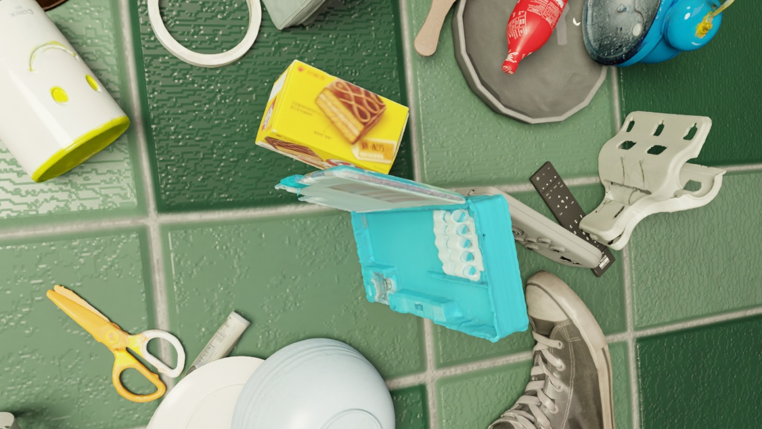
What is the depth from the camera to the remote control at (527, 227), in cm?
61.4
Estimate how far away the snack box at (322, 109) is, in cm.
53.4
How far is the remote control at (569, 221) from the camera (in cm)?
67.1
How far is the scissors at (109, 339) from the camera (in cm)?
51.3
